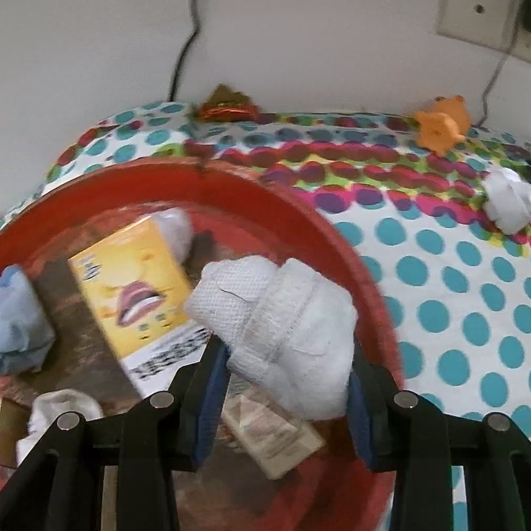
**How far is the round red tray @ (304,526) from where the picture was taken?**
approx. 12.1 cm

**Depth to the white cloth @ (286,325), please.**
approx. 9.8 cm

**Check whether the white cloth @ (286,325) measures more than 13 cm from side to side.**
no

